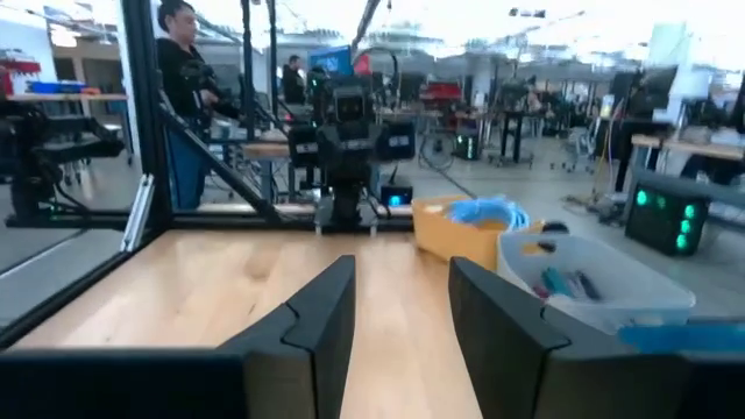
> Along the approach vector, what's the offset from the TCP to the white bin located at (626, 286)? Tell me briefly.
The white bin: 282 millimetres.
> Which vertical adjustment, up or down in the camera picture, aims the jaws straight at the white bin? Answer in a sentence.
Shift down, then it points at the white bin.
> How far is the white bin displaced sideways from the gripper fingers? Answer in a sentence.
That's 289 millimetres right.
